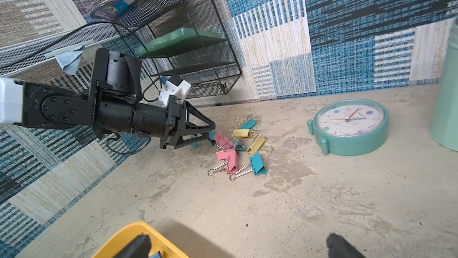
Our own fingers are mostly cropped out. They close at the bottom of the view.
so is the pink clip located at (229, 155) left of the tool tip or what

Yes.

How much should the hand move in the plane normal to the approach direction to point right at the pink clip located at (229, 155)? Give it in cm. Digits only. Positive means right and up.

-2.5, -14.7

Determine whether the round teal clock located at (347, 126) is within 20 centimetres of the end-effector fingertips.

No.

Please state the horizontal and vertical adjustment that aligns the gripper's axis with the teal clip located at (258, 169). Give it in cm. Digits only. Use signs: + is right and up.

3.9, -13.0

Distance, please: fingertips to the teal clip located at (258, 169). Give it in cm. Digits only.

28.8

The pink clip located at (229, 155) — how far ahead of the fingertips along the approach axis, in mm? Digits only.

333

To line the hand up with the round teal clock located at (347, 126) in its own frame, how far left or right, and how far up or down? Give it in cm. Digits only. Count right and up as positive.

20.3, -4.7

